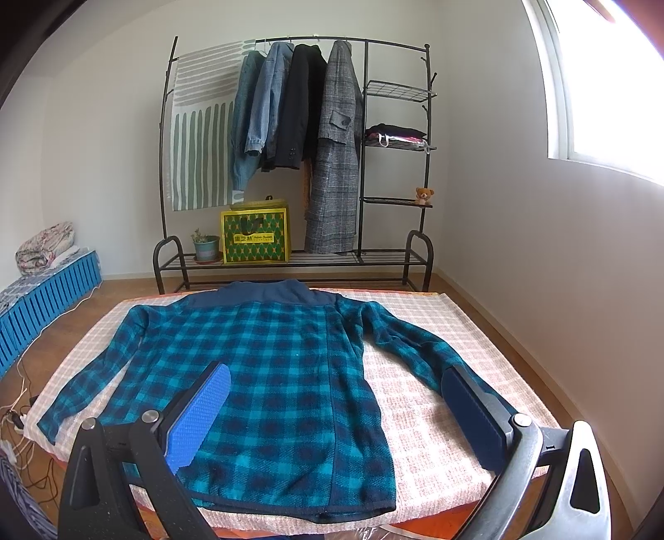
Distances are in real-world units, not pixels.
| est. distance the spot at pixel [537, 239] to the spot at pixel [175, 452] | 1.34 meters |
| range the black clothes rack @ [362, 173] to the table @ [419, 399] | 1.09 meters |
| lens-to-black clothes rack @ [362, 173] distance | 1.19 meters |
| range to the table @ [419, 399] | 0.41 meters |
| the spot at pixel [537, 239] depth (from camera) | 0.91 meters |
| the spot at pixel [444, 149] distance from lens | 1.53 meters |
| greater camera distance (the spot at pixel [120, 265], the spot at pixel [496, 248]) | the spot at pixel [120, 265] |
